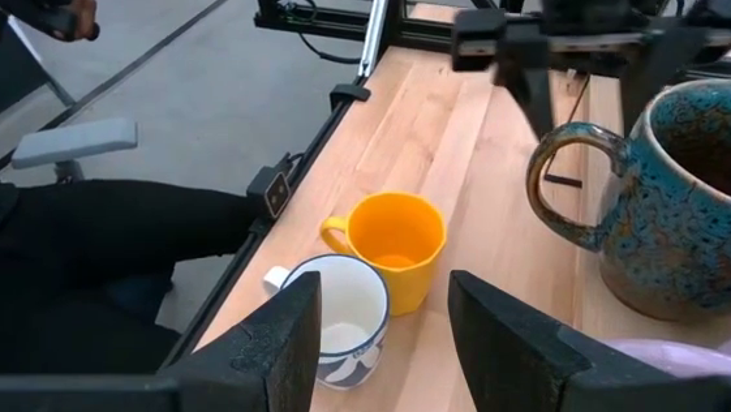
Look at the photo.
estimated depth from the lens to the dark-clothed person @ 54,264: 0.6 metres
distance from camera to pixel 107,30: 2.7 metres
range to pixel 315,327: 0.1 metres
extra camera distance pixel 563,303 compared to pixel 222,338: 0.4 metres
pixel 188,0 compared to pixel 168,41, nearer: pixel 168,41
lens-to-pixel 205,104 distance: 2.1 metres
